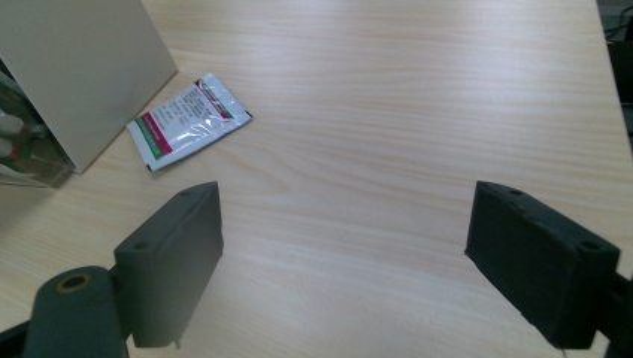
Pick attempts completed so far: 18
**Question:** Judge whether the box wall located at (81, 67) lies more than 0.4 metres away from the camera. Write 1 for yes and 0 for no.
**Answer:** 0

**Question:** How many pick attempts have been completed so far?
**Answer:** So far, 18 pick attempts have been completed.

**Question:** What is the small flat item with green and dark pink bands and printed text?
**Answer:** It is a sealed sachet lying on the table.

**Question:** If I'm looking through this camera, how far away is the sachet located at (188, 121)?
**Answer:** Approximately 0.249 metres.

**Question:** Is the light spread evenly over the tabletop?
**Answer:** No, the tabletop is brighter toward the top right, where it shows a pale glare.

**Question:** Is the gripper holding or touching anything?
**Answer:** No, the gripper's jaws are open with nothing between them.

